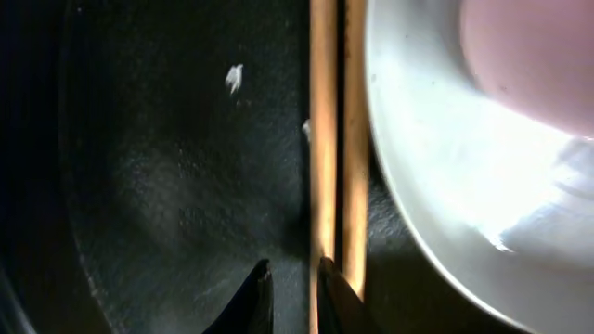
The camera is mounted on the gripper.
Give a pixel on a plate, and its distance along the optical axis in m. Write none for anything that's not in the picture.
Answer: (x=418, y=186), 0.086 m
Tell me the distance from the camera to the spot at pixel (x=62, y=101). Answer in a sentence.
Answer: That's 0.089 m.
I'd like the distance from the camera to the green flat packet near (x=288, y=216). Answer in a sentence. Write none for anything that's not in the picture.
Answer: none
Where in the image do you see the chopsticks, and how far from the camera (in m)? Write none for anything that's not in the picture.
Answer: (x=334, y=139), 0.090 m
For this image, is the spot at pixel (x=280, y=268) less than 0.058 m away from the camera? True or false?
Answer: false
